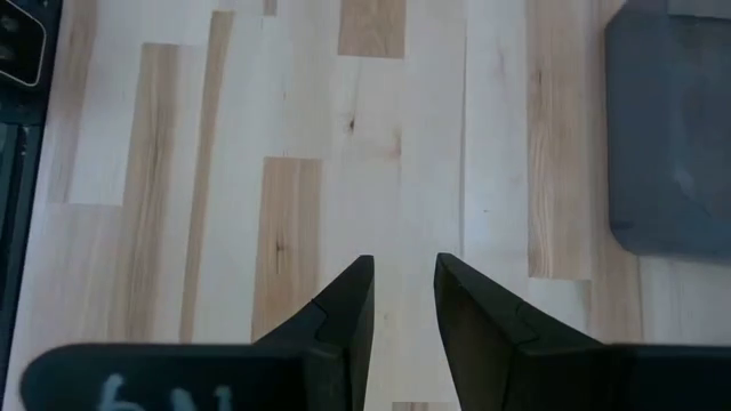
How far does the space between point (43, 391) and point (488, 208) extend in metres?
0.24

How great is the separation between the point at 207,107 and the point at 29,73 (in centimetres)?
10.3

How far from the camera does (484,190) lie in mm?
250

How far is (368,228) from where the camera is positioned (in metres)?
0.24

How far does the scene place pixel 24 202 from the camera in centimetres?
23.1

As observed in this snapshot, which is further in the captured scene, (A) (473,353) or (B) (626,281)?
(B) (626,281)

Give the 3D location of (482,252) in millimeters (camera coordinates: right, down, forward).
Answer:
(75, 30, 244)

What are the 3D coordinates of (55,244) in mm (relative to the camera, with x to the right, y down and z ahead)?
(-195, 23, 230)

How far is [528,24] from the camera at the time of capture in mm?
267

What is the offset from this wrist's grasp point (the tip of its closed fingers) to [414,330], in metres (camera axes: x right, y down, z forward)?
(0.018, 0.059, 0.126)

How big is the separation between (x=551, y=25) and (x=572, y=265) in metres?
0.17

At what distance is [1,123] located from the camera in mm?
237

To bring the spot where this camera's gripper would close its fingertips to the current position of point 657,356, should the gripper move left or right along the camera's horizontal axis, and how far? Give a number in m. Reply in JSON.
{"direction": "right", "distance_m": 0.017}

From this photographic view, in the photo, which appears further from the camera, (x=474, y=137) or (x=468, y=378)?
(x=474, y=137)

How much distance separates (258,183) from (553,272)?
0.20 metres

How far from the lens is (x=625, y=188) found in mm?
238

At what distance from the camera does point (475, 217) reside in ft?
0.81

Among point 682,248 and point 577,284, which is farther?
point 577,284

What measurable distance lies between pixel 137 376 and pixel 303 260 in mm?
204

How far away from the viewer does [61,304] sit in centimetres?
22.5

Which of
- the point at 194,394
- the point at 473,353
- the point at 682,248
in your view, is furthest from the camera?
the point at 682,248

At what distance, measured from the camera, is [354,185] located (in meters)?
0.24

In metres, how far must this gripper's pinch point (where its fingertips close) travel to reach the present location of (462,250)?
0.14

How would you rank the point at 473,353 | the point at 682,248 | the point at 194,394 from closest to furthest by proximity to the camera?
the point at 194,394 < the point at 473,353 < the point at 682,248

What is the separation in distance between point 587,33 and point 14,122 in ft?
1.29

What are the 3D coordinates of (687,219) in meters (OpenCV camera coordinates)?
(0.166, 0.006, 0.192)

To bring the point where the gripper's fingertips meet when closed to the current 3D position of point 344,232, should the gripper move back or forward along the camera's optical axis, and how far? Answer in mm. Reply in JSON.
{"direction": "forward", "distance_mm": 132}
